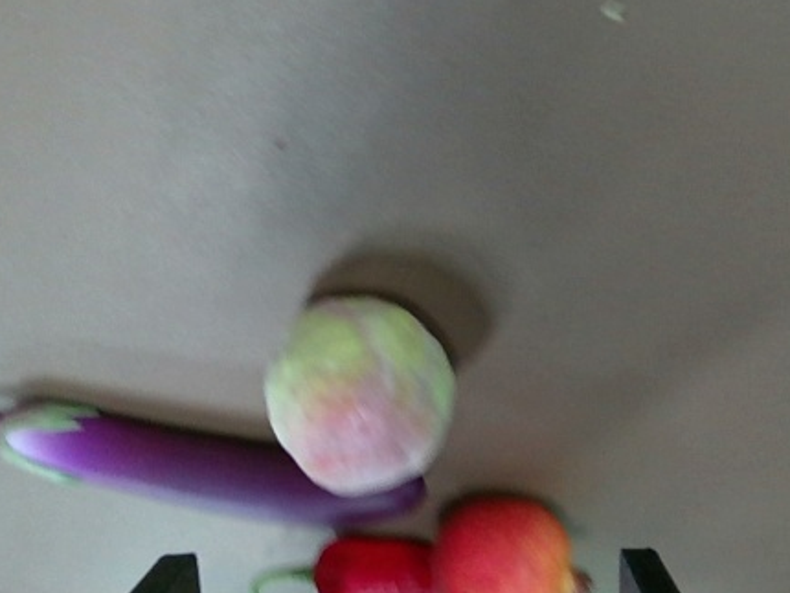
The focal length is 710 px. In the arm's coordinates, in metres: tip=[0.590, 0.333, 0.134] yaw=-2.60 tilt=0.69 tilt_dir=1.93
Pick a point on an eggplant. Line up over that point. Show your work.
Eggplant: pixel (68, 443)
Spot straight below the gripper: (477, 204)
Offset right in the picture ≈ -0.207 m
Offset up in the picture ≈ -0.150 m
Picture right, in the arm's axes = (cos(yaw), sin(yaw)) = (cos(-2.60), sin(-2.60)) = (-0.857, -0.516)
Picture up, in the arm's axes = (-sin(yaw), cos(yaw)) = (0.516, -0.857)
Move = offset right × picture right + offset up × picture up = -0.207 × (-0.857, -0.516) + (-0.150) × (0.516, -0.857) = (0.100, 0.235) m
Target = tip + move = (0.590, 0.333) + (0.100, 0.235) = (0.690, 0.568) m
Distance to move = √(0.100² + 0.235²) = 0.255 m
Lined up before the move (within 0.02 m)? 0.255 ≥ 0.02, so no
